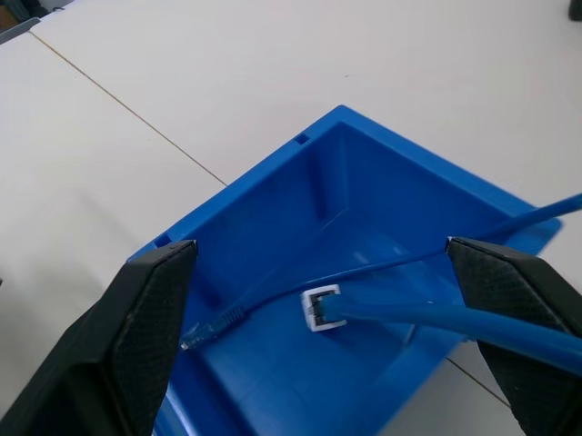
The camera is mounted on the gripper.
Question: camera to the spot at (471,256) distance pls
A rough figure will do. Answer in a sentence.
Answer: In camera coordinates, the spot at (471,256) has a depth of 9 centimetres.

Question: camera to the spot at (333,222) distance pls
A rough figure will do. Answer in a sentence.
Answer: In camera coordinates, the spot at (333,222) has a depth of 24 centimetres.

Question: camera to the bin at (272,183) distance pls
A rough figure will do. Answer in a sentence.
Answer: In camera coordinates, the bin at (272,183) has a depth of 19 centimetres.

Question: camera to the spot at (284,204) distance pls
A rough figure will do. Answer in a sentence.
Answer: In camera coordinates, the spot at (284,204) has a depth of 21 centimetres.

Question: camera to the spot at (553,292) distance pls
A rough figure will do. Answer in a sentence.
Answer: In camera coordinates, the spot at (553,292) has a depth of 7 centimetres.

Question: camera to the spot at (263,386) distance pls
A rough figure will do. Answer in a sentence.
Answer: In camera coordinates, the spot at (263,386) has a depth of 20 centimetres.

